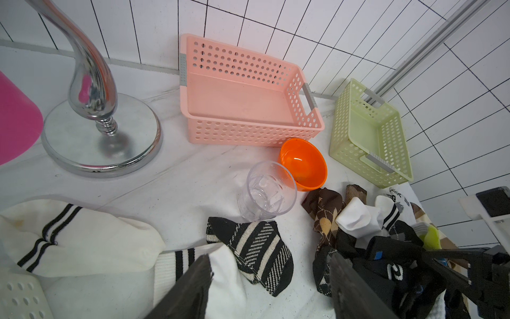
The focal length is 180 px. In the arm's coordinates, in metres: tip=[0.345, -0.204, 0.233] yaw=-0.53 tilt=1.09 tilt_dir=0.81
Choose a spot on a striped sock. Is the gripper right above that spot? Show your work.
Striped sock: at (263, 255)
Spot straight below the gripper: (204, 275)
Offset right in the image: about 0.082 m
Offset up in the image: about 0.025 m
Image right, in the arm's axes = (cos(yaw), sin(yaw)) = (cos(-0.53), sin(-0.53)) = (0.863, -0.506)
Image up, in the arm's axes = (-sin(yaw), cos(yaw)) = (0.506, 0.863)
Move = offset right * image right + offset up * image up = 0.082 * (0.863, -0.506) + 0.025 * (0.506, 0.863) = (0.083, -0.020) m
Target = tip + move = (0.345, -0.204) + (0.083, -0.020) = (0.428, -0.224) m
Length of the move = sqrt(0.083^2 + (-0.020)^2) = 0.085 m
Lined up (within 0.02 m)? 0.085 >= 0.02, so no
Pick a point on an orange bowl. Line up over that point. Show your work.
Orange bowl: at (301, 158)
Spot straight below the gripper: (204, 275)
Offset right in the image: about 0.174 m
Offset up in the image: about 0.213 m
Image right, in the arm's axes = (cos(yaw), sin(yaw)) = (cos(-0.53), sin(-0.53)) = (0.863, -0.506)
Image up, in the arm's axes = (-sin(yaw), cos(yaw)) = (0.506, 0.863)
Move = offset right * image right + offset up * image up = 0.174 * (0.863, -0.506) + 0.213 * (0.506, 0.863) = (0.258, 0.096) m
Target = tip + move = (0.345, -0.204) + (0.258, 0.096) = (0.603, -0.108) m
Length of the move = sqrt(0.258^2 + 0.096^2) = 0.275 m
Lined up to begin with (within 0.02 m)? 0.275 >= 0.02, so no
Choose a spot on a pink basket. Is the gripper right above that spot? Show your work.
Pink basket: at (241, 104)
Spot straight below the gripper: (204, 275)
Offset right in the image: about 0.030 m
Offset up in the image: about 0.336 m
Image right, in the arm's axes = (cos(yaw), sin(yaw)) = (cos(-0.53), sin(-0.53)) = (0.863, -0.506)
Image up, in the arm's axes = (-sin(yaw), cos(yaw)) = (0.506, 0.863)
Move = offset right * image right + offset up * image up = 0.030 * (0.863, -0.506) + 0.336 * (0.506, 0.863) = (0.196, 0.275) m
Target = tip + move = (0.345, -0.204) + (0.196, 0.275) = (0.541, 0.071) m
Length of the move = sqrt(0.196^2 + 0.275^2) = 0.338 m
Lined up (within 0.02 m)? 0.338 >= 0.02, so no
